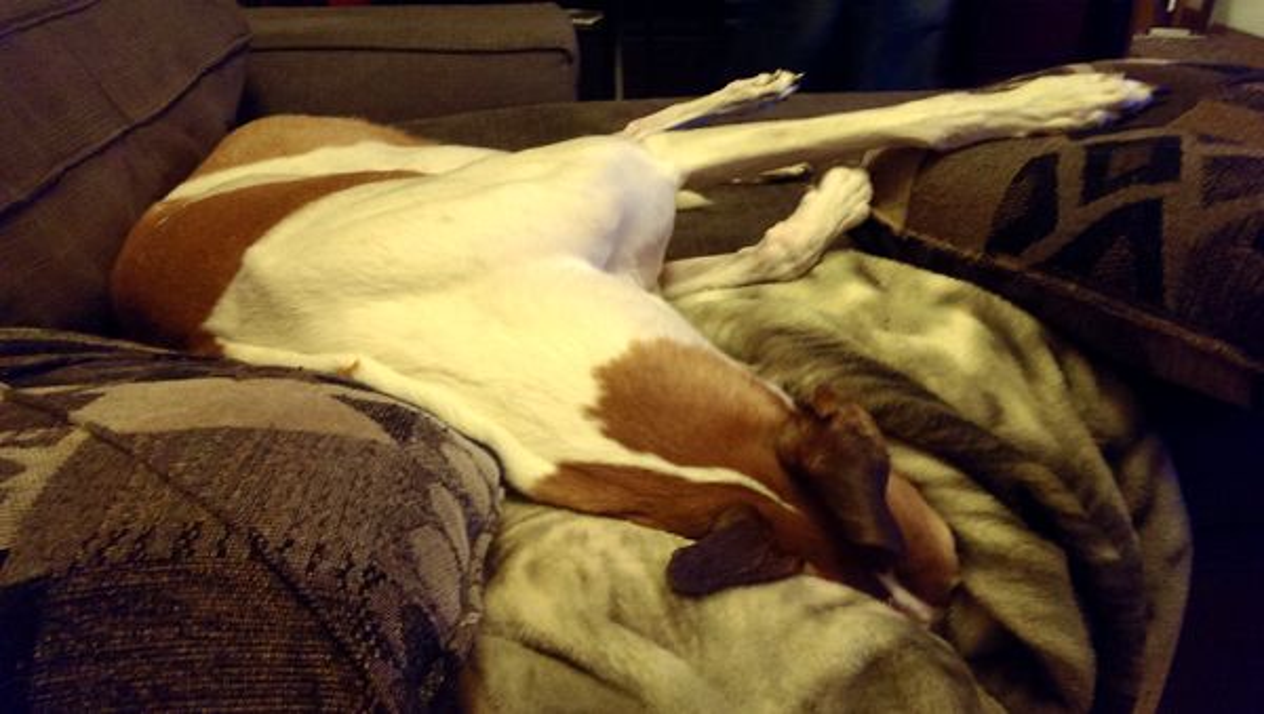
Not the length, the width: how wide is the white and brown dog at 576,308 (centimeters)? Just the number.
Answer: 29.3
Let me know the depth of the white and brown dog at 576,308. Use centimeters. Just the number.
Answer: 110.1
